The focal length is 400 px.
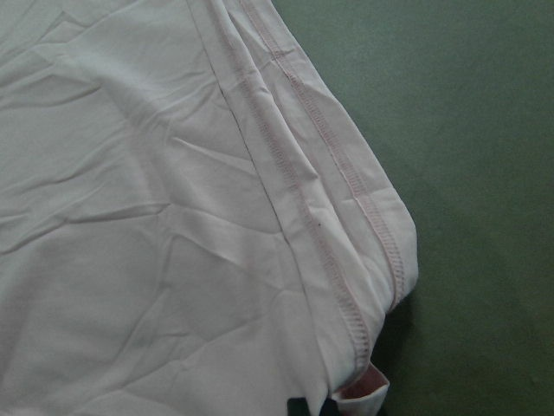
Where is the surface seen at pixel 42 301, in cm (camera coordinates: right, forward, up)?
(-14.6, 24.9, -5.9)

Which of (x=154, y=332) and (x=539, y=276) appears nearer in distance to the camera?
(x=539, y=276)

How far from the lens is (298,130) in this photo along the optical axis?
226 millimetres

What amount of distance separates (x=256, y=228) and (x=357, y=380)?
3.72 inches

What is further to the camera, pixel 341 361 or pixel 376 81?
pixel 376 81

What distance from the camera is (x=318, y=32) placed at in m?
0.27

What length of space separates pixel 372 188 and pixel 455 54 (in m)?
0.11

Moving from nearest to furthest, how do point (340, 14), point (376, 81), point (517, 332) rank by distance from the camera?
point (517, 332)
point (376, 81)
point (340, 14)

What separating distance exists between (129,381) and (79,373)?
0.106ft

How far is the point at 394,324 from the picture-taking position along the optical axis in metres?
0.20

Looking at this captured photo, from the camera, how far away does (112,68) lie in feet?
0.99

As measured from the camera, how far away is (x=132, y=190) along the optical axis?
0.26 m

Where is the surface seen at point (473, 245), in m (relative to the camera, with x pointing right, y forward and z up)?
(0.100, 0.205, -0.020)

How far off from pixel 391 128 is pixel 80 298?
0.21 metres

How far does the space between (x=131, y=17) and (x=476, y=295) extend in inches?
12.34

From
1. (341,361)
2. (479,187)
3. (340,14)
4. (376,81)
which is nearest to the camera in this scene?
(341,361)

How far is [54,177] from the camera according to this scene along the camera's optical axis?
0.28m

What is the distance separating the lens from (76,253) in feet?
0.84

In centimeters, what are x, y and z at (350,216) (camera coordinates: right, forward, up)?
(3.5, 19.6, -0.5)

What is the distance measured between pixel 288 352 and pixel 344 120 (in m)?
0.13

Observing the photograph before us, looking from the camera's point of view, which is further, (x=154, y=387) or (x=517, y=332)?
(x=154, y=387)

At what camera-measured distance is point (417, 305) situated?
0.662 ft

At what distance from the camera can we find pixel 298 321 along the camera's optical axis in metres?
0.18
